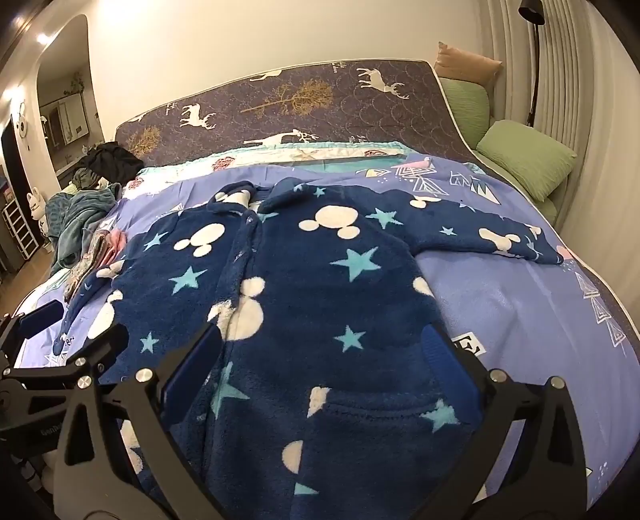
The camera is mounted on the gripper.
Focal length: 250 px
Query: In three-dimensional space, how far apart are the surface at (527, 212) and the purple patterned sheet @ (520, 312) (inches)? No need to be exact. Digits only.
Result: 15
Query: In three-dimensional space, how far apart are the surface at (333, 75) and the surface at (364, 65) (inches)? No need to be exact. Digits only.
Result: 7
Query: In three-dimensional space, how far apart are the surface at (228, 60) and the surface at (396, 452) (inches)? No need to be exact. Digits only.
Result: 61
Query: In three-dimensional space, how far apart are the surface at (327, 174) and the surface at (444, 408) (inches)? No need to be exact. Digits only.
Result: 24
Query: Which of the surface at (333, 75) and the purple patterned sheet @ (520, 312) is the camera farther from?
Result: surface at (333, 75)
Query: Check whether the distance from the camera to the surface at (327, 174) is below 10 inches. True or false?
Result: false
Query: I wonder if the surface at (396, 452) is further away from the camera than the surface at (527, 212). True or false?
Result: false
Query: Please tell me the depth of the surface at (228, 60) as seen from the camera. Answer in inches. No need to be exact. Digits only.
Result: 37
